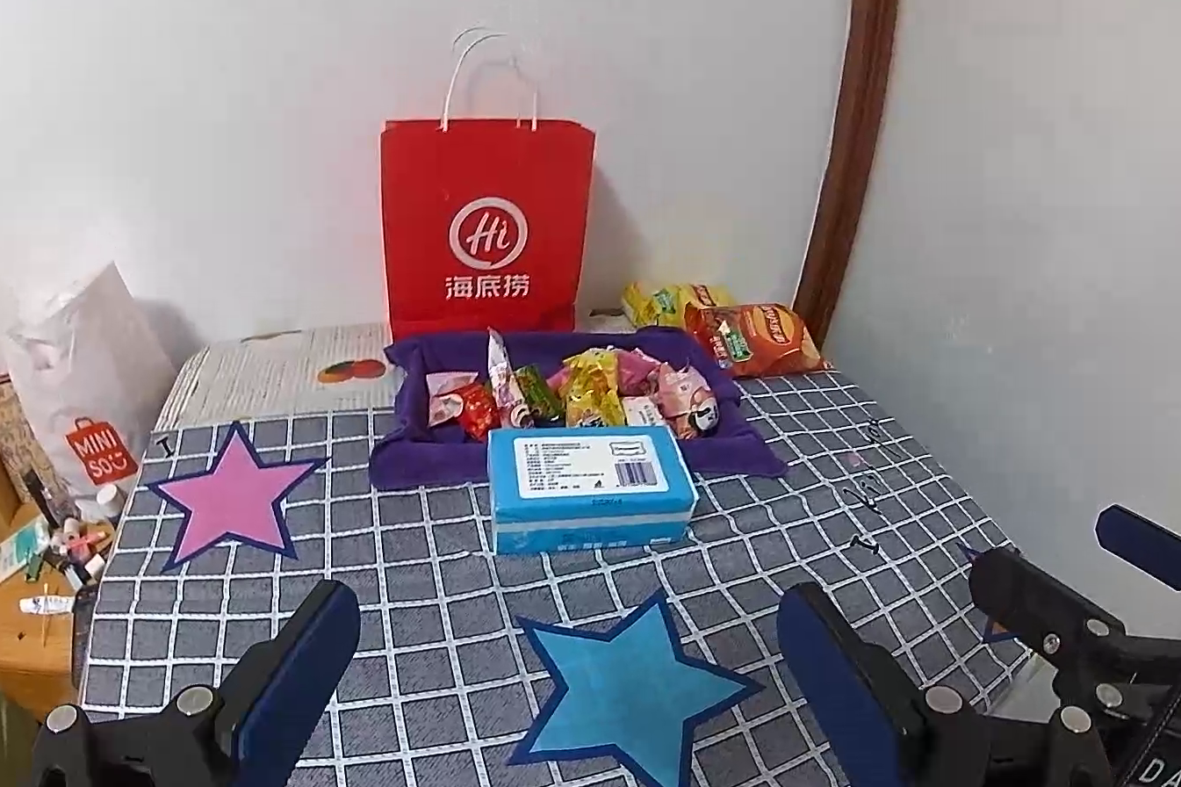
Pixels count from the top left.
For a robot that picked up the red paper bag at x=482, y=200, which way would it carry it to reach the white shopping bag at x=117, y=367, left or right in the frame?
Answer:
Left
For the white shopping bag at x=117, y=367 to end up at the blue box at x=565, y=490, does it shift right or left?
Answer:
Right
Relative to the red paper bag at x=482, y=200, where is the purple cloth tray at x=414, y=454 along the camera's left/right, up/down and forward/back axes?
Answer:
Left: 4.2 cm, then down: 26.3 cm, then back: 7.6 cm
